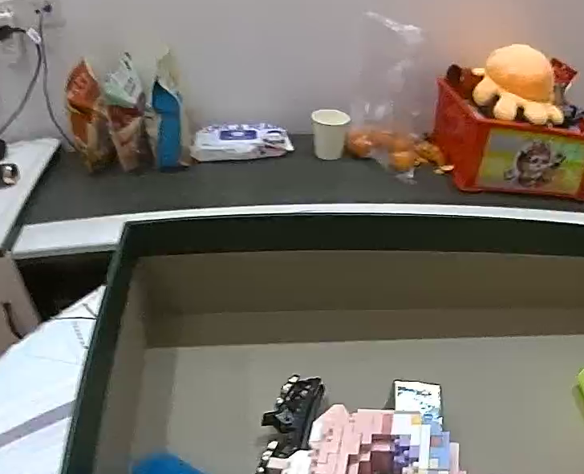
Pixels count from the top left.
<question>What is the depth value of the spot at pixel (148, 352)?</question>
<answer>approx. 211 mm</answer>
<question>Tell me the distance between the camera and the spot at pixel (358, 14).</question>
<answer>approx. 936 mm</answer>
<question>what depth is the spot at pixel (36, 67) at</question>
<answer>approx. 919 mm</answer>
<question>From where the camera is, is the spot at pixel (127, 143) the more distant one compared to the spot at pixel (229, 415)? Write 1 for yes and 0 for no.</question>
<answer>1</answer>
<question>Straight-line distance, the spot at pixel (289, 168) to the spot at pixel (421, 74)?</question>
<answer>approx. 367 mm</answer>
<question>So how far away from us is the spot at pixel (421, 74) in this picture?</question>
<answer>approx. 1017 mm</answer>
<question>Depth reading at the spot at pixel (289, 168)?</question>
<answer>approx. 970 mm</answer>
